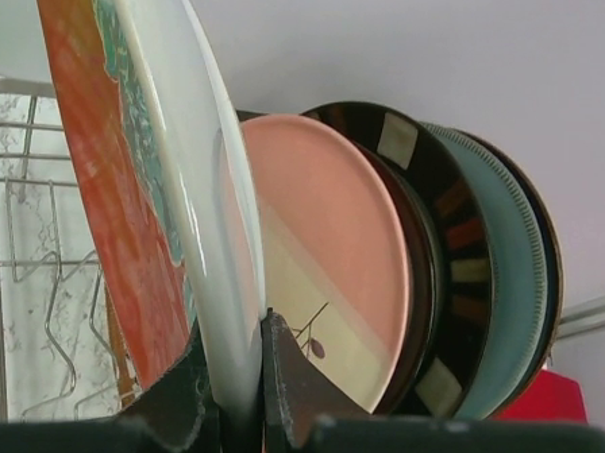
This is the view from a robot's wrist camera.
distance camera to point (289, 233) - 302 mm
real distance point (300, 170) to point (282, 126) - 31 mm
range to point (101, 390) - 349 mm
point (300, 170) depth value - 301 mm
